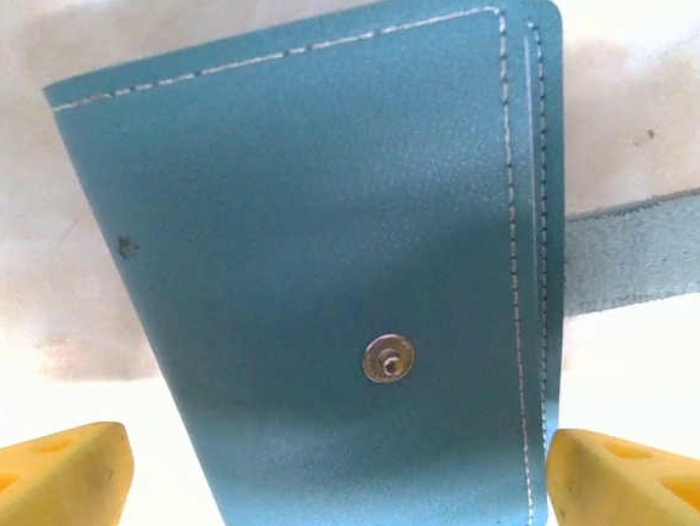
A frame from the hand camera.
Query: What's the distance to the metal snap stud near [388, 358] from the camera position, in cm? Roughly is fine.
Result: 8 centimeters
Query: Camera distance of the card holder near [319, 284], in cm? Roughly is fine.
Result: 7 centimeters
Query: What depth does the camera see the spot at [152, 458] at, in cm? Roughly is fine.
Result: 12 centimeters
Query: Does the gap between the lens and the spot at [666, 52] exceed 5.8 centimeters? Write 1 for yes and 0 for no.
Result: 1
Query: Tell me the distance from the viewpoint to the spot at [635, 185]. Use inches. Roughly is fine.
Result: 4 inches
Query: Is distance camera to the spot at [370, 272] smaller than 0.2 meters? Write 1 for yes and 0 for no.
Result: 1
